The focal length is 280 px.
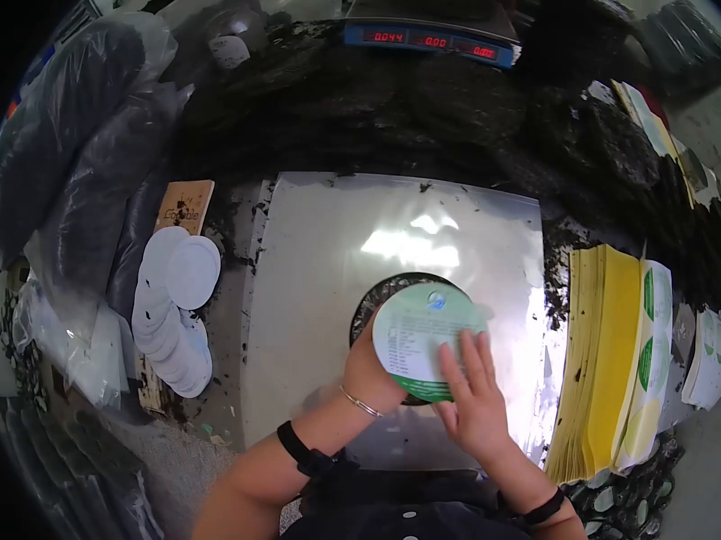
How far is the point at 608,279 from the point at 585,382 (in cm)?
21.1

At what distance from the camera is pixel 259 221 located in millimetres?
473

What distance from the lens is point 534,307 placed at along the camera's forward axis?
410 mm

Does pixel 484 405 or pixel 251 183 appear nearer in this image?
pixel 484 405

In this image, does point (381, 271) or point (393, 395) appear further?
point (381, 271)

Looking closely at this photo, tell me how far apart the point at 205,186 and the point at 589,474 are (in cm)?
94.7

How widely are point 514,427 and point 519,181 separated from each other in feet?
1.396

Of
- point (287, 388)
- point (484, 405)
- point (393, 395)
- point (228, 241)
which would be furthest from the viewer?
point (228, 241)

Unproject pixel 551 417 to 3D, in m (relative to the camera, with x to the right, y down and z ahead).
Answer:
(0.350, 0.279, 0.374)

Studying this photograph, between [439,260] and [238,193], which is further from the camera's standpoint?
[238,193]

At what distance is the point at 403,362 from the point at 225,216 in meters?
0.417

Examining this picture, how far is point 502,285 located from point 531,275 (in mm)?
63

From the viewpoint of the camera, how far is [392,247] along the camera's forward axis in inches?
17.27

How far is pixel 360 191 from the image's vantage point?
1.504 feet

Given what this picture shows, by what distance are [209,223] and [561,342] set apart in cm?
71.0

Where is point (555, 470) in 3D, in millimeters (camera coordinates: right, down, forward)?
(372, 401, 338)

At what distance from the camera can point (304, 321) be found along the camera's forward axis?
42.4 cm

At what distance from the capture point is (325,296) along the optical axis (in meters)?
0.429

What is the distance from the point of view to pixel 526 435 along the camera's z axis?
368mm

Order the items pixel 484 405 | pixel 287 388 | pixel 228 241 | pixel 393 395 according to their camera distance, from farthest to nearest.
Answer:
1. pixel 228 241
2. pixel 287 388
3. pixel 393 395
4. pixel 484 405

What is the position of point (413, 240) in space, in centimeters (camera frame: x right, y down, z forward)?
(8.4, -4.8, 43.9)

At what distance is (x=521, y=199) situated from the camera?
44.3 cm

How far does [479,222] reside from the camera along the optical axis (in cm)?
44.5
